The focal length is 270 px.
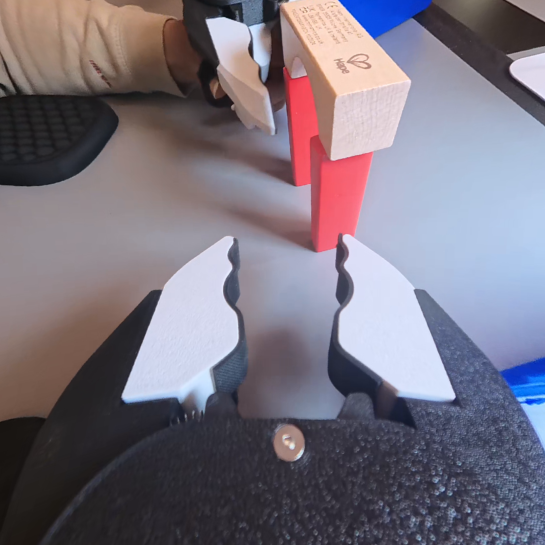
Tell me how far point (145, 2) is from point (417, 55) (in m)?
0.496

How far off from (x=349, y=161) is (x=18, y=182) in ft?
1.055

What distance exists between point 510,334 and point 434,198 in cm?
11.1

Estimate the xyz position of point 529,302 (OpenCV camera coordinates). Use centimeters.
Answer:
(16.6, 1.8, 16.3)

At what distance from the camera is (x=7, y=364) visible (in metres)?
0.196

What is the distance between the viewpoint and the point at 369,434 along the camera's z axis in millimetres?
52

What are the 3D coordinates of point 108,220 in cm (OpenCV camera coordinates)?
(-14.2, -4.8, 24.2)

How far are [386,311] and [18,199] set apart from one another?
345mm

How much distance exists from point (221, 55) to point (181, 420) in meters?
0.205

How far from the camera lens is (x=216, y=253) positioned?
0.113 m

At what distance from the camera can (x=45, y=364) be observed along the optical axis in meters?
0.192

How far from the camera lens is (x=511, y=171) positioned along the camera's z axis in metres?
0.207

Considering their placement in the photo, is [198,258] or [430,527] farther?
[198,258]

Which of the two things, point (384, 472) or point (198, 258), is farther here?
point (198, 258)

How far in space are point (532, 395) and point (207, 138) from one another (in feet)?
1.020

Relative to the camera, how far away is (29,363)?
7.63 inches

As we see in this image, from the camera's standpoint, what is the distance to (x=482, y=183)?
0.677 ft

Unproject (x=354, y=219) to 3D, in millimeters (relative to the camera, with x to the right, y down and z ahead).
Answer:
(55, -36, 171)

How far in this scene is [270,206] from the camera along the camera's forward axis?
22.5cm

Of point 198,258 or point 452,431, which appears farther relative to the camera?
point 198,258

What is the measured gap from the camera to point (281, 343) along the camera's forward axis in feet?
0.575
